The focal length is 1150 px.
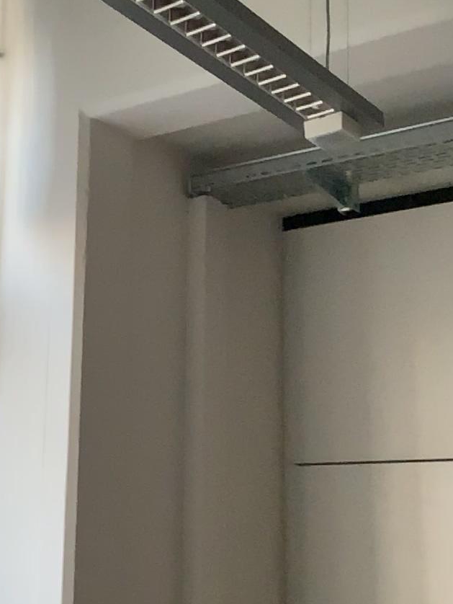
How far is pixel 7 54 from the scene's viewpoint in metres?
3.38

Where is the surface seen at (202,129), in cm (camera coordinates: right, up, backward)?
(-7, 50, -335)

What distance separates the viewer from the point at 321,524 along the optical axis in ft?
12.3

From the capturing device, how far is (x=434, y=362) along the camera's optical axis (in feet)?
12.0

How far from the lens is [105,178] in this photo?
330cm

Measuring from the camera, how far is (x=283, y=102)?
221 cm

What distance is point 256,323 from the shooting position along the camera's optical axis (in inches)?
148

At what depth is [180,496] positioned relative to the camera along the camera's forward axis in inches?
133

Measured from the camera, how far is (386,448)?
12.1ft

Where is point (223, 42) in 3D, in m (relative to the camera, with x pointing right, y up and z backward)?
(0.00, 0.47, -2.08)

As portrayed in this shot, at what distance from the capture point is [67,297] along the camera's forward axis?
306 centimetres

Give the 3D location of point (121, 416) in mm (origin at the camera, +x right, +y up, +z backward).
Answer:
(-295, -320, -3232)
